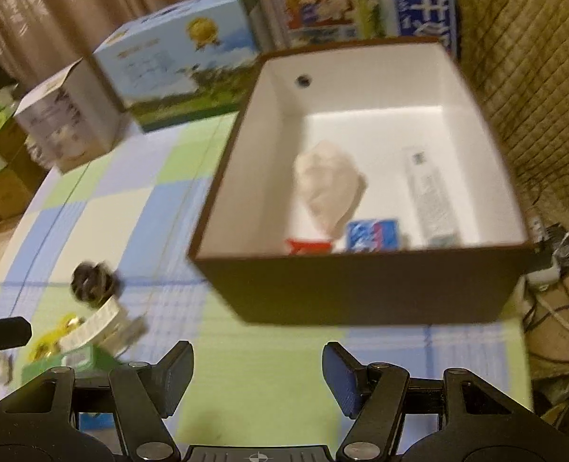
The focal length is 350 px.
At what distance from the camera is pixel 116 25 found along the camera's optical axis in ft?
4.193

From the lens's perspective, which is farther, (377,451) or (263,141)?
(263,141)

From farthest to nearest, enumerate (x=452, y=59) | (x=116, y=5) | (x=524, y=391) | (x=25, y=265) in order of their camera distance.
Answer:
(x=116, y=5) → (x=25, y=265) → (x=452, y=59) → (x=524, y=391)

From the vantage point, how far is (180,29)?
1.527 feet

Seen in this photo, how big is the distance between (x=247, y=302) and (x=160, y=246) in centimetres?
19.5

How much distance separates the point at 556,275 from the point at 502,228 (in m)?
0.449

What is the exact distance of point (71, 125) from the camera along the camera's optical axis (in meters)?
0.566

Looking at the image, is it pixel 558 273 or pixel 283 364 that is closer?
pixel 283 364

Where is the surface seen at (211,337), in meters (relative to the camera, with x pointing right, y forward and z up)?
(-0.072, 0.334, -0.105)

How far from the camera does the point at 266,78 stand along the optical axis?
0.453m

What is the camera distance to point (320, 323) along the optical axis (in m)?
0.310

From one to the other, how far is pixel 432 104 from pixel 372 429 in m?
0.509

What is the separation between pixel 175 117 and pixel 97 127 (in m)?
0.161

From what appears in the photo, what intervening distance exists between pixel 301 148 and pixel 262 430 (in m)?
0.356

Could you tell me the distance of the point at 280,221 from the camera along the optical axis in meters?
0.405

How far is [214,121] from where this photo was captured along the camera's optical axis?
23.35 inches

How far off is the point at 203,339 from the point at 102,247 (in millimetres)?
242

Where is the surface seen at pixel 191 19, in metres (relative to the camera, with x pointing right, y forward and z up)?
(-0.132, 0.451, 0.322)

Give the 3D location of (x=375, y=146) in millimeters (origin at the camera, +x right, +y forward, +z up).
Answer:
(119, 448, 112)

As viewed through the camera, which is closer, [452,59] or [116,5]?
[452,59]

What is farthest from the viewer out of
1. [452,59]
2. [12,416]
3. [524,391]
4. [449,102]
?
[449,102]

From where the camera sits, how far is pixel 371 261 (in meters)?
0.220

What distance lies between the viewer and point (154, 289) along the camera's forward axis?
391 mm
